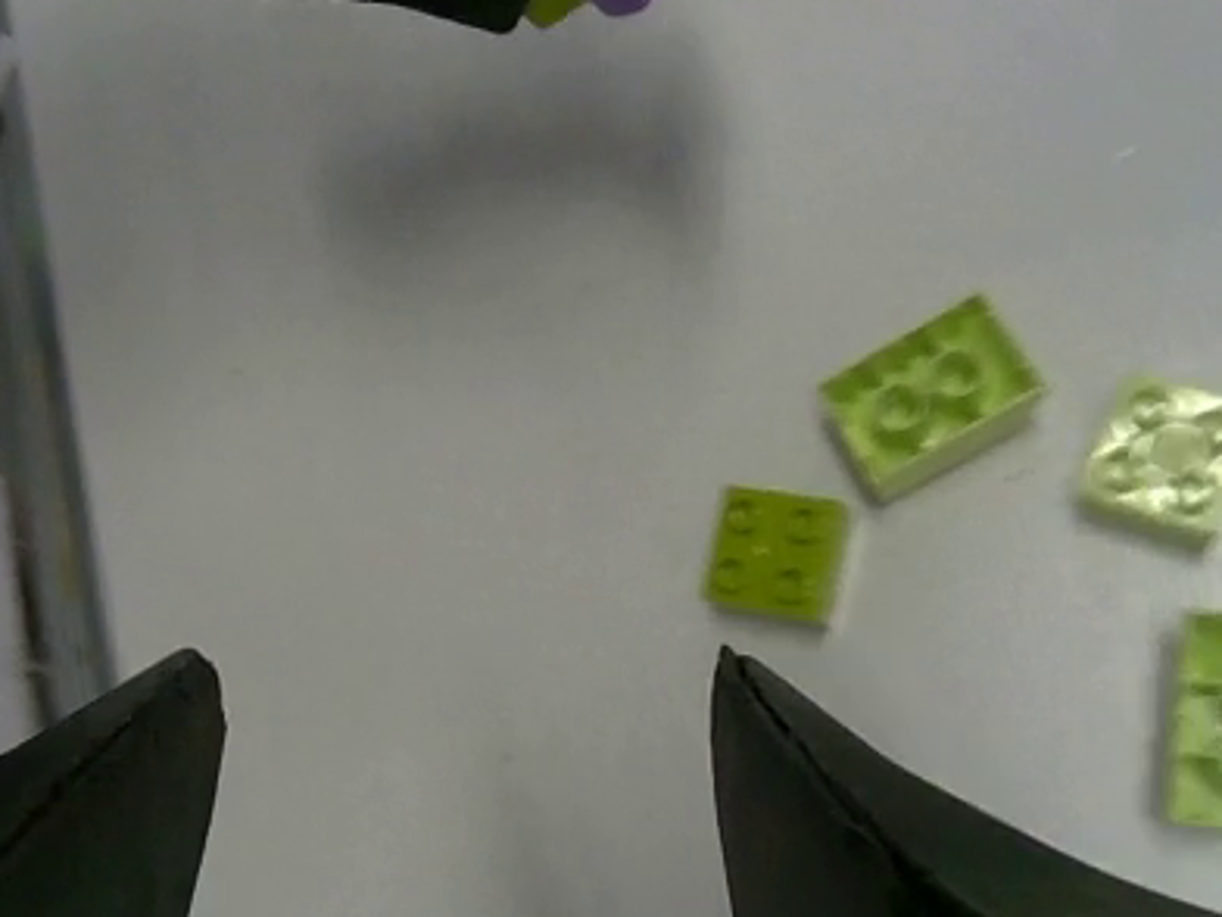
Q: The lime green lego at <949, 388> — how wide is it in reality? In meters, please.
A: 0.047 m
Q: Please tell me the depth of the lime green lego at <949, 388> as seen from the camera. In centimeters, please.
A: 30.7 cm
